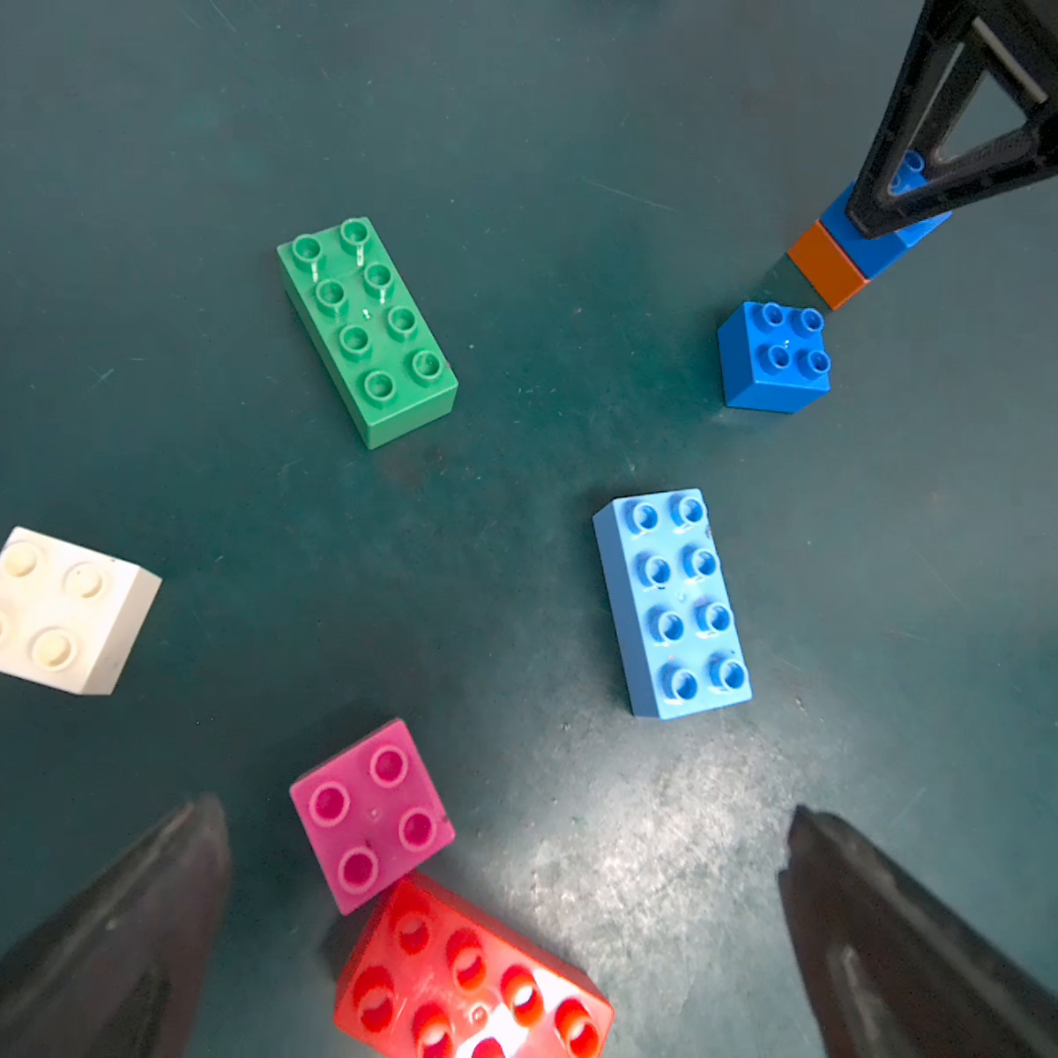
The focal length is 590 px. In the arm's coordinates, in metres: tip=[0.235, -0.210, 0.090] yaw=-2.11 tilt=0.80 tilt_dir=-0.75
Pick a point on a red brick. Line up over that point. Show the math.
Red brick: at (466, 979)
Where the gripper would land: (450, 792)
Gap right in the image ≈ 0.003 m
Gap up in the image ≈ -0.037 m
Image right, in the arm's axes = (cos(yaw), sin(yaw)) = (cos(-2.11), sin(-2.11)) = (-0.513, -0.858)
Image up, in the arm's axes = (-sin(yaw), cos(yaw)) = (0.858, -0.513)
Move = gap right · image right + gap up · image up = 0.003 · (-0.513, -0.858) + (-0.037) · (0.858, -0.513) = (-0.033, 0.016) m
Goal = tip + move = (0.235, -0.210) + (-0.033, 0.016) = (0.202, -0.194) m
Distance to move = √((-0.033)² + 0.016²) = 0.037 m
Already lined up (within 0.02 m)? 0.037 ≥ 0.02, so no
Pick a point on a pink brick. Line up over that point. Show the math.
Pink brick: at (373, 816)
Where the gripper would land: (450, 792)
Gap right in the image ≈ -0.020 m
Gap up in the image ≈ -0.003 m
Image right, in the arm's axes = (cos(yaw), sin(yaw)) = (cos(-2.11), sin(-2.11)) = (-0.513, -0.858)
Image up, in the arm's axes = (-sin(yaw), cos(yaw)) = (0.858, -0.513)
Move = gap right · image right + gap up · image up = -0.020 · (-0.513, -0.858) + (-0.003) · (0.858, -0.513) = (0.008, 0.019) m
Goal = tip + move = (0.235, -0.210) + (0.008, 0.019) = (0.243, -0.191) m
Distance to move = √(0.008² + 0.019²) = 0.021 m
Already lined up (within 0.02 m)? 0.021 ≥ 0.02, so no
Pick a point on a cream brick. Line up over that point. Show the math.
Cream brick: at (53, 607)
Where the gripper would land: (450, 792)
Gap right in the image ≈ -0.100 m
Gap up in the image ≈ 0.043 m
Image right, in the arm's axes = (cos(yaw), sin(yaw)) = (cos(-2.11), sin(-2.11)) = (-0.513, -0.858)
Image up, in the arm's axes = (-sin(yaw), cos(yaw)) = (0.858, -0.513)
Move = gap right · image right + gap up · image up = -0.100 · (-0.513, -0.858) + 0.043 · (0.858, -0.513) = (0.088, 0.064) m
Goal = tip + move = (0.235, -0.210) + (0.088, 0.064) = (0.323, -0.146) m
Distance to move = √(0.088² + 0.064²) = 0.109 m
Already lined up (within 0.02 m)? 0.109 ≥ 0.02, so no
